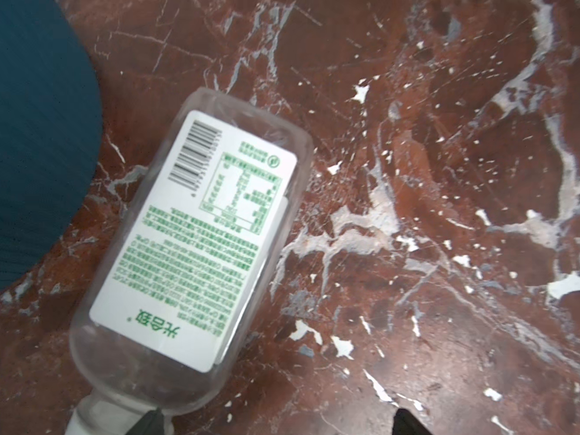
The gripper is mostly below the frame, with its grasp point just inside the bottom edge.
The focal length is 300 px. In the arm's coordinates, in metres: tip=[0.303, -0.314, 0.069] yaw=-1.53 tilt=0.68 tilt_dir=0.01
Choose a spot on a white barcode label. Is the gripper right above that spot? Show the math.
White barcode label: at (177, 287)
Where the gripper would land: (271, 391)
Offset right in the image ≈ -0.039 m
Offset up in the image ≈ 0.046 m
Image right, in the arm's axes = (cos(yaw), sin(yaw)) = (cos(-1.53), sin(-1.53)) = (0.041, -0.999)
Image up, in the arm's axes = (-sin(yaw), cos(yaw)) = (0.999, 0.041)
Move = offset right × image right + offset up × image up = -0.039 × (0.041, -0.999) + 0.046 × (0.999, 0.041) = (0.044, 0.041) m
New position = tip + move = (0.303, -0.314) + (0.044, 0.041) = (0.347, -0.273) m
Length of the move = √(0.044² + 0.041²) = 0.060 m
Lined up (within 0.02 m)? 0.060 ≥ 0.02, so no
